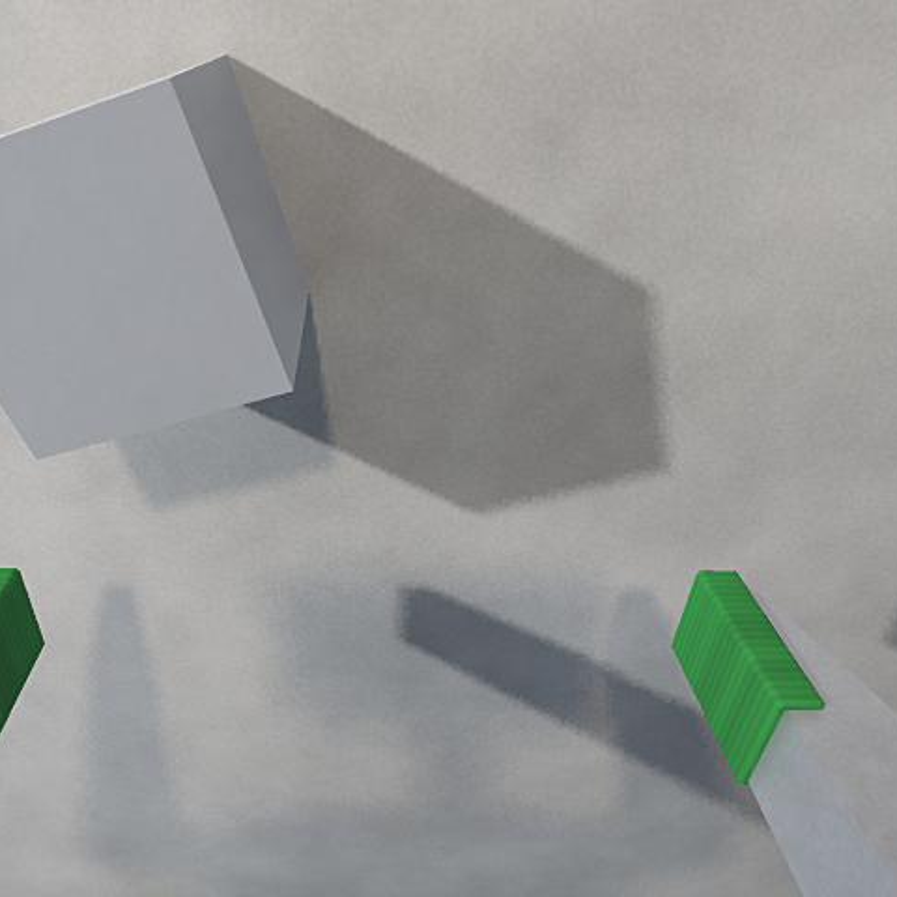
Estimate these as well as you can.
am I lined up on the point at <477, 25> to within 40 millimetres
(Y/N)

N

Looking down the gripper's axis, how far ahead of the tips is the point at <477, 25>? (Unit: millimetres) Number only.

37

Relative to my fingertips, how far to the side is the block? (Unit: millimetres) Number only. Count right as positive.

-29

